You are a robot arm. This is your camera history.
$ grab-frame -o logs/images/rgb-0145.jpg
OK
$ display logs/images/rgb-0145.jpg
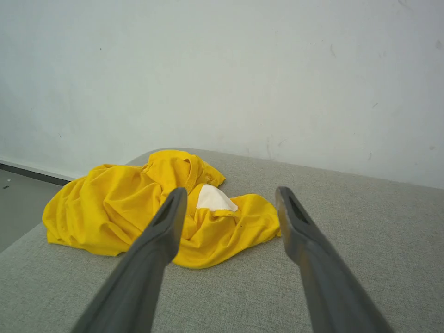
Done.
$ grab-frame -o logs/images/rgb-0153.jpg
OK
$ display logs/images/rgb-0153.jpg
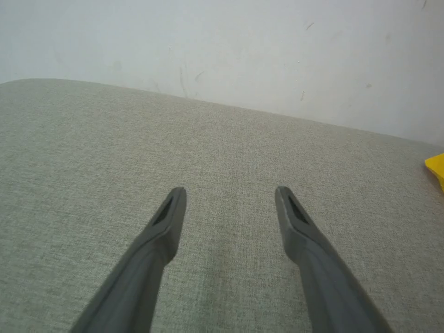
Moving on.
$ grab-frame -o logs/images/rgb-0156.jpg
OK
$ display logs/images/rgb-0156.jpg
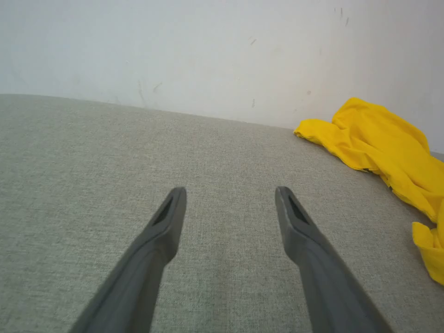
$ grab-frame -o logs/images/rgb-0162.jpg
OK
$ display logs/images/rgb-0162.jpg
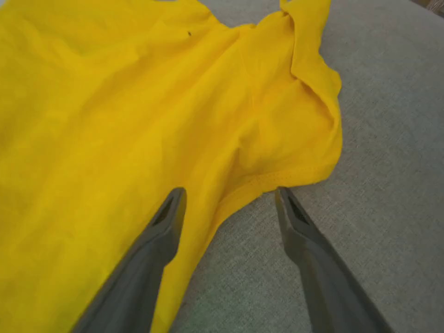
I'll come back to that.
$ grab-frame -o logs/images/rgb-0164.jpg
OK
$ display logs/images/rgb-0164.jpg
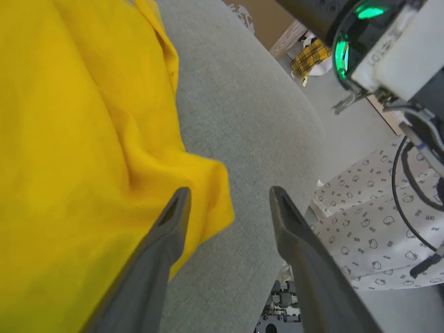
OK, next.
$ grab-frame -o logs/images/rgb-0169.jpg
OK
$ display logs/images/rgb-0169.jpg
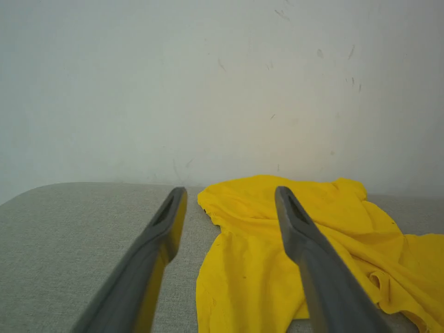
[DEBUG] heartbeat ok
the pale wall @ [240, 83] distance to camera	493 mm
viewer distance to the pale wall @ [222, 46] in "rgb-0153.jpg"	448 mm
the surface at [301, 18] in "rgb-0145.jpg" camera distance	473 mm
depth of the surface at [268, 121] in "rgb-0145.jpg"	610 mm
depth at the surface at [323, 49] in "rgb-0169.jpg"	444 mm
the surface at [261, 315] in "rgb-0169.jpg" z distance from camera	197 mm
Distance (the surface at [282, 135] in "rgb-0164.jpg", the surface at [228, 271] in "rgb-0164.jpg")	170 mm
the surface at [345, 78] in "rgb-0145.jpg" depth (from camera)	493 mm
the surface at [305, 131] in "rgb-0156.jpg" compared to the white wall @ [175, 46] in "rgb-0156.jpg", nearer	the surface at [305, 131] in "rgb-0156.jpg"
